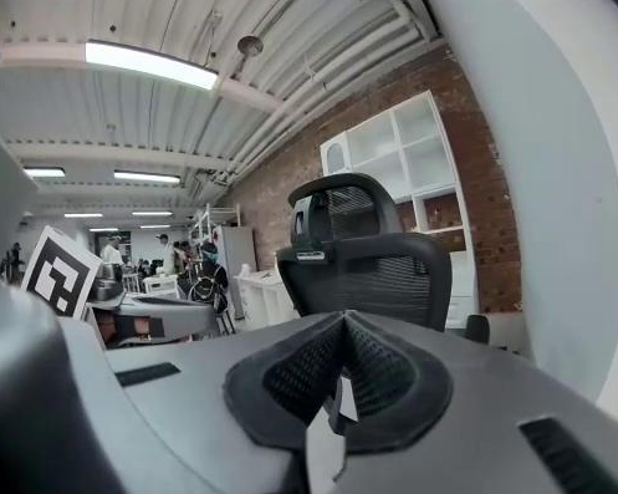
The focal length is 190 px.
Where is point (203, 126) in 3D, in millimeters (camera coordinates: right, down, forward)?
(-1592, -1644, 2280)

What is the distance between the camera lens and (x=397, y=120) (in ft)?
3.376

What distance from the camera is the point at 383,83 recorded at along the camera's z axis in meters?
1.264

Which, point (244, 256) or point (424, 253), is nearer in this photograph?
point (424, 253)

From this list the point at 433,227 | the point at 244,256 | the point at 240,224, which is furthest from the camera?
the point at 240,224

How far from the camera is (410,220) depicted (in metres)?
1.305

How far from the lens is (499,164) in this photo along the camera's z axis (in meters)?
0.769

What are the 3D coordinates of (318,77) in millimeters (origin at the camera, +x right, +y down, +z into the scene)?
(26, -1501, 1300)

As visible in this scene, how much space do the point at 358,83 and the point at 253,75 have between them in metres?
1.149

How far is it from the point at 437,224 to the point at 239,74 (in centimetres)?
242.3

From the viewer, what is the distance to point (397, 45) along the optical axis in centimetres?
86.5

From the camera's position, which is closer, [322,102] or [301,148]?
[322,102]

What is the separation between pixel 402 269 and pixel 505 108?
35.82 inches

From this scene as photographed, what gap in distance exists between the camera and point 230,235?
300.7 centimetres

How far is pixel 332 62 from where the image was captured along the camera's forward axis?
1.146 meters

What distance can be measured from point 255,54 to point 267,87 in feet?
2.863

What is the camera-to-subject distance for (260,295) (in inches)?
98.10

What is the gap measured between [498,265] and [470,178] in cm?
63.4

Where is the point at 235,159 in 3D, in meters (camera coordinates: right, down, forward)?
(-1.211, -1.340, 2.790)

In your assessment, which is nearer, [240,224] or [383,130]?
[383,130]

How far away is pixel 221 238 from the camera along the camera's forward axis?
9.586 feet

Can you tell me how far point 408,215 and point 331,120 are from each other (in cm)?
137.8

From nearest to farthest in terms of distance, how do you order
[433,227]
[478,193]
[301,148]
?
[478,193] → [433,227] → [301,148]
